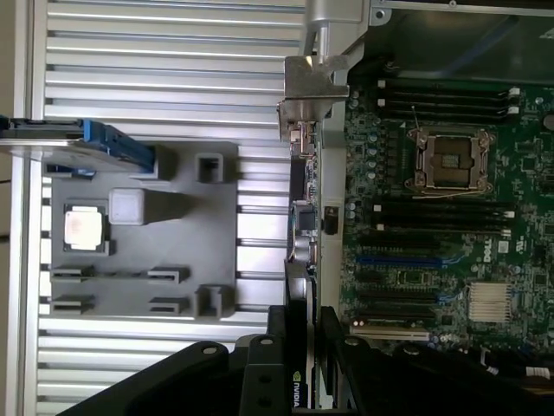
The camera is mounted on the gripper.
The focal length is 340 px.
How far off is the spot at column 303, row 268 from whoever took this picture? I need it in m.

0.163 metres

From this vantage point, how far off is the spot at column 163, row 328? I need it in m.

0.409 metres

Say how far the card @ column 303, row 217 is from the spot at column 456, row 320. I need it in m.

0.319 metres

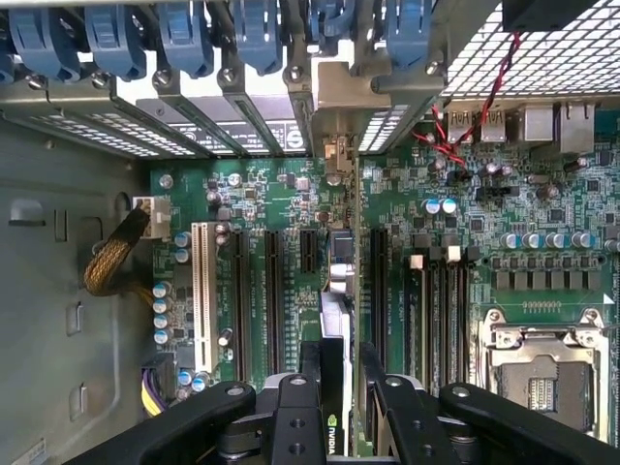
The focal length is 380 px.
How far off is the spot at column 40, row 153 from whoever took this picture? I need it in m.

0.152 metres

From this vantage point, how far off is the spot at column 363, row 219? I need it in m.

0.222 metres

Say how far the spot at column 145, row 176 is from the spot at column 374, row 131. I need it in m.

0.149 metres

